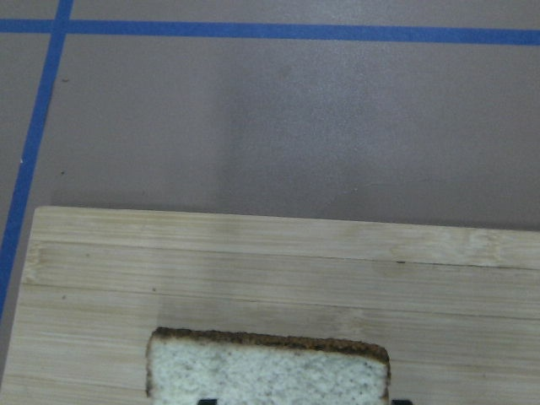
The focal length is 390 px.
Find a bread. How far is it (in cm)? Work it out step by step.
Location: (234, 369)
Opposite edges: (148, 366), (389, 366)
Size in pixels = 389 - 148 = 241 px
Real size ~ 10.6 cm
Depth = focal length * real size / size in pixels = 390 * 10.6 / 241 = 17.2 cm
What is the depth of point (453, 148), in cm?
21.4
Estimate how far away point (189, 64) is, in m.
0.237
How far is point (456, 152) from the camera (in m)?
0.214
